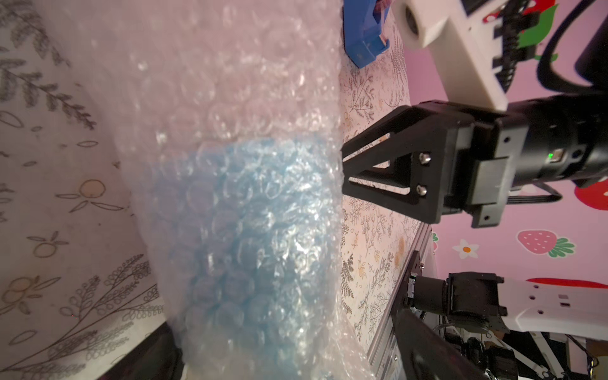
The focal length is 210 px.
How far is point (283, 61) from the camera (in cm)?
5.8
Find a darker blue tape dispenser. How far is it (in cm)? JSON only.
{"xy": [364, 42], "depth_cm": 27.3}
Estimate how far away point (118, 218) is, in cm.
10.1
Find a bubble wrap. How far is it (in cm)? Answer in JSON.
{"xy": [210, 81], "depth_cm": 5.4}
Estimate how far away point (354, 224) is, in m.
0.280
